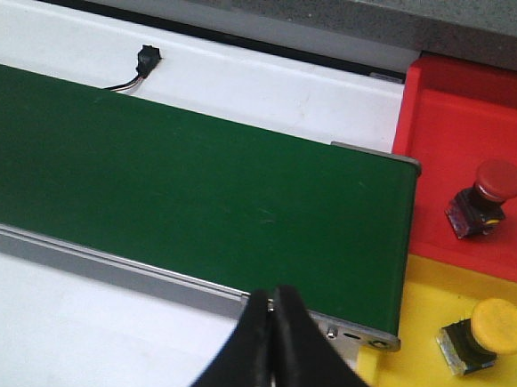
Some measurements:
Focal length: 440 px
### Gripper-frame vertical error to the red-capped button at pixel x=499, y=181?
The TCP, moving up or down in the end effector's frame to center on the red-capped button at pixel x=499, y=181, needs to go 3.6 cm down.

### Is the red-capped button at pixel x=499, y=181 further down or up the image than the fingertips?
The red-capped button at pixel x=499, y=181 is further up in the image.

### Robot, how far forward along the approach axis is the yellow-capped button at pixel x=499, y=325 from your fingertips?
That'd be 14.8 cm.

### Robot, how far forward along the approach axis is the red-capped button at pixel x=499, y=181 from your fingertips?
That'd be 23.7 cm.

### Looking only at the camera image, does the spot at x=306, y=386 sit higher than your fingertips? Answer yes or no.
No.

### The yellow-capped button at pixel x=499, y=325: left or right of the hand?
Going by the photo, right.

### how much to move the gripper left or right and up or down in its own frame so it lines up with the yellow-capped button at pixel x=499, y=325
It's 14.7 cm to the right and 10.6 cm down in the gripper's frame.

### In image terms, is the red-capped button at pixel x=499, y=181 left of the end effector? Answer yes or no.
no

